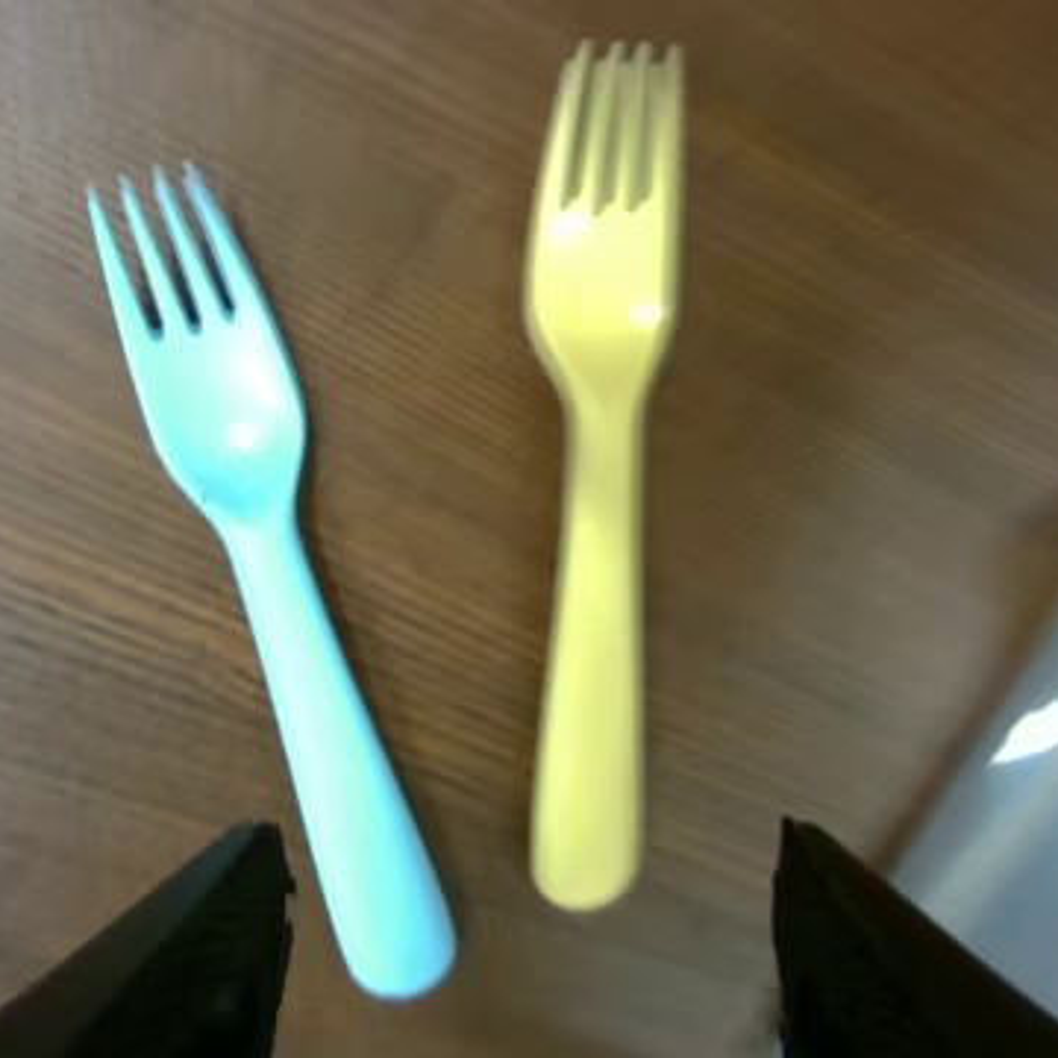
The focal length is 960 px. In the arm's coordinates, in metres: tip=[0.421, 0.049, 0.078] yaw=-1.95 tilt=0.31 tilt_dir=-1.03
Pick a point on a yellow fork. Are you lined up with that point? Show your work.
Yellow fork: pixel (609, 195)
Going straight down, the gripper lands at: (443, 611)
Gap right in the picture: about 0.030 m
Gap up in the picture: about 0.076 m
Picture right, in the arm's axes = (cos(yaw), sin(yaw)) = (cos(-1.95), sin(-1.95)) = (-0.370, -0.929)
Picture up, in the arm's axes = (-sin(yaw), cos(yaw)) = (0.929, -0.370)
Move = gap right * picture right + gap up * picture up = 0.030 * (-0.370, -0.929) + 0.076 * (0.929, -0.370) = (0.060, -0.056) m
Goal = tip + move = (0.421, 0.049) + (0.060, -0.056) = (0.481, -0.007) m
Length of the move = sqrt(0.060^2 + (-0.056)^2) = 0.082 m
Lined up (within 0.02 m)? 0.082 >= 0.02, so no
